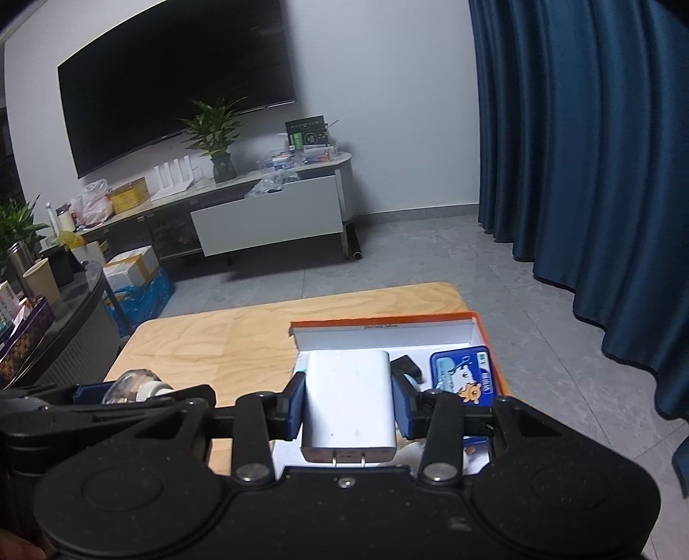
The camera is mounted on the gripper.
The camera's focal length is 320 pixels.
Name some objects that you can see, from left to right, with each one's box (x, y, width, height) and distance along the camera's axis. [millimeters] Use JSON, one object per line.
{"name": "black plastic object", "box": [0, 376, 660, 184], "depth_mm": 49}
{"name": "white TV cabinet", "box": [85, 152, 272, 109], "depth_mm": 1153}
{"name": "clear plastic bottle", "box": [102, 369, 72, 35], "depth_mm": 172}
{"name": "yellow box", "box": [110, 177, 41, 37], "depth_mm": 1289}
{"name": "white router", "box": [151, 155, 43, 47], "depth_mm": 1404}
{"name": "green potted plant", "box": [182, 97, 64, 86], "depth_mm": 1151}
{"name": "orange and white box", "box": [273, 311, 237, 165], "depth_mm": 378}
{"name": "black plastic object", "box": [391, 355, 31, 28], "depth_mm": 337}
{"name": "blue tin box", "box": [430, 346, 67, 98], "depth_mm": 265}

